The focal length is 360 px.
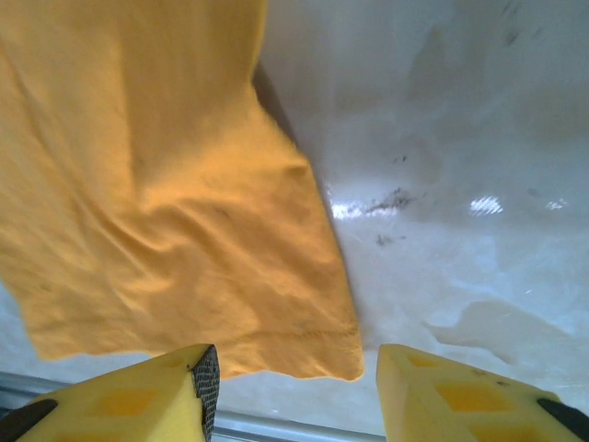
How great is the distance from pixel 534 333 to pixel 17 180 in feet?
0.745

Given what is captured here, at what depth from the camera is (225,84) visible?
0.383 feet

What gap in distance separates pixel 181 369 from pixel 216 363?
0.82 inches

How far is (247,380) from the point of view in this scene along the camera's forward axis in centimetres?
19.2

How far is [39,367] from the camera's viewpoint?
10.13 inches

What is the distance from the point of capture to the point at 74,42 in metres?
0.126

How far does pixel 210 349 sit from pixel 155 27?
0.102 metres

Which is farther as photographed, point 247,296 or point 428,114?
point 247,296

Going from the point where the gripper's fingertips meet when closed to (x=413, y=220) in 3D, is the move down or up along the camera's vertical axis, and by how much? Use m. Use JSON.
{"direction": "up", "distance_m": 0.037}

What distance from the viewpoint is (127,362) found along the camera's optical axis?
217mm

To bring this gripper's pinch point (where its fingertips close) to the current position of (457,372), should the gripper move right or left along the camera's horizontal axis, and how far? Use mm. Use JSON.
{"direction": "right", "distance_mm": 33}

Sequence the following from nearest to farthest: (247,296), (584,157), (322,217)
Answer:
(584,157), (322,217), (247,296)

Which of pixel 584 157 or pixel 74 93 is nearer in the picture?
pixel 584 157

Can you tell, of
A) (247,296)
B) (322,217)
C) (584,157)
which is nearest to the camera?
(584,157)

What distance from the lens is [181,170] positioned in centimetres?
13.6

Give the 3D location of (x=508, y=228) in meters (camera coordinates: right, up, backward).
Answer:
(0.069, -0.001, -0.115)

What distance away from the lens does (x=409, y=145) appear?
4.43 inches

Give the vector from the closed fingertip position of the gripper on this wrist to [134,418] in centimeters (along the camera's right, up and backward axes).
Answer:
(-2.7, 0.3, 3.4)

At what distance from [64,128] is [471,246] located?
160mm

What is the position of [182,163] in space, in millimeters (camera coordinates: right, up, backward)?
(-42, 23, -135)

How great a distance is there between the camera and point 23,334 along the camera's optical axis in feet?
0.795

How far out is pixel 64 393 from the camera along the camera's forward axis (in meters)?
0.067

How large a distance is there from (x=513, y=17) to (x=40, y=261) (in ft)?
0.749

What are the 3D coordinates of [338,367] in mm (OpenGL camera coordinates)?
(18, -61, -153)

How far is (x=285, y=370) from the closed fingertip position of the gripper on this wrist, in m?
0.079

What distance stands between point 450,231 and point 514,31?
2.35 inches

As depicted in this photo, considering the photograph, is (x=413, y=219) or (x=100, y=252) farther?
(x=100, y=252)
